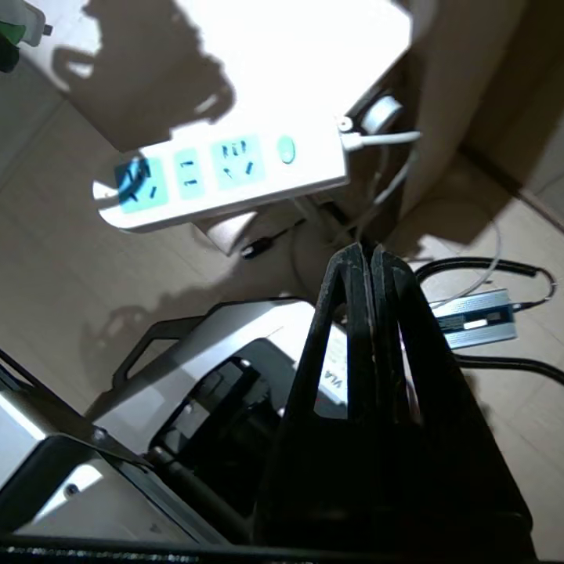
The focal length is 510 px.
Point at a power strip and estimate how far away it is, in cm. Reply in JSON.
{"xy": [227, 171], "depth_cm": 31.9}
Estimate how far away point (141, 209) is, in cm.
32.2
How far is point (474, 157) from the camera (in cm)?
106.0
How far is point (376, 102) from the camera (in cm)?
36.8
